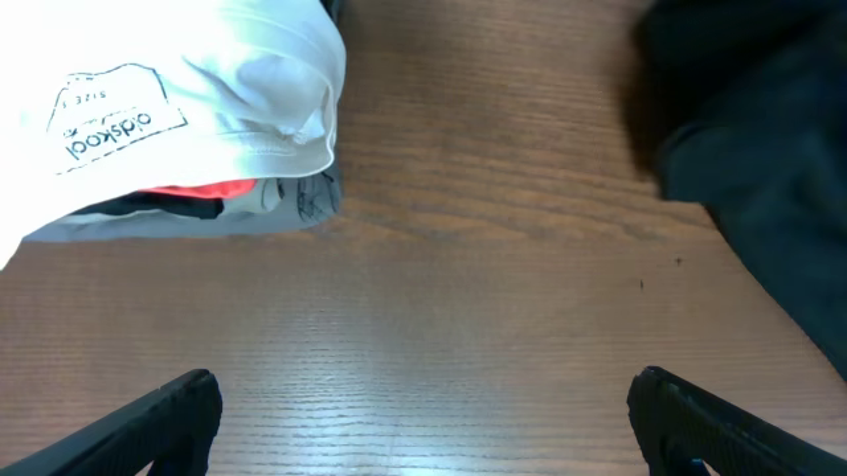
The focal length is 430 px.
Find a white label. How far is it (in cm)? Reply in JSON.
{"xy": [113, 110], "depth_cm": 17.7}
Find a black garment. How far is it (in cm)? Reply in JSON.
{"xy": [769, 77], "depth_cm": 26.9}
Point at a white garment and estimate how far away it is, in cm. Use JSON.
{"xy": [175, 91], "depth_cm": 18.2}
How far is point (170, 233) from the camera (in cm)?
28.1
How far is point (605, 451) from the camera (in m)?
0.335
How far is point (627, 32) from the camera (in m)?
0.354
